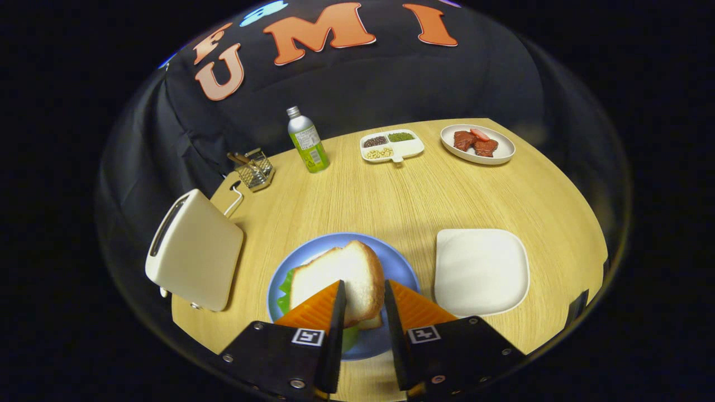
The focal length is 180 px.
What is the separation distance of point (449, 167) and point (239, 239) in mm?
479

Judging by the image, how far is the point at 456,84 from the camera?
45.3cm

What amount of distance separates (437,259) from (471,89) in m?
0.724

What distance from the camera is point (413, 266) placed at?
23.1 cm

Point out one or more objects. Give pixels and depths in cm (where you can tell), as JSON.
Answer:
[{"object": "white square tray", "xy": [480, 270], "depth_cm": 18.4}, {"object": "wooden table", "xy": [391, 196], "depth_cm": 34.0}, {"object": "cream toaster", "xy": [195, 251]}, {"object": "small wire basket", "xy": [256, 170]}, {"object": "blue plate", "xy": [404, 268], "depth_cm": 20.4}, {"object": "green bottle", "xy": [307, 142], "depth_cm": 39.2}]

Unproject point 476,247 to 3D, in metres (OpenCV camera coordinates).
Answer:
(0.156, 0.060, 0.209)

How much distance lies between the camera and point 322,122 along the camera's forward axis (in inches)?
24.83

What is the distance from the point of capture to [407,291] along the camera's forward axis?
0.119 m

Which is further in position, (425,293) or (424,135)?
(424,135)

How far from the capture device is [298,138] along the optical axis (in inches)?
14.90

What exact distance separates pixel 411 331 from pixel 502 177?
0.381 meters

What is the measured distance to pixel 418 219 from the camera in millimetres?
285

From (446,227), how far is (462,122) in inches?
20.60

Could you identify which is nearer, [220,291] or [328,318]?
[328,318]

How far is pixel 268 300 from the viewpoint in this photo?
0.621 feet

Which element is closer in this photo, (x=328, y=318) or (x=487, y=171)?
(x=328, y=318)

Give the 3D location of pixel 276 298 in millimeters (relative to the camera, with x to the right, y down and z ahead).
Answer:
(-115, 138, 199)

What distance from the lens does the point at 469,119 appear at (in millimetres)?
530
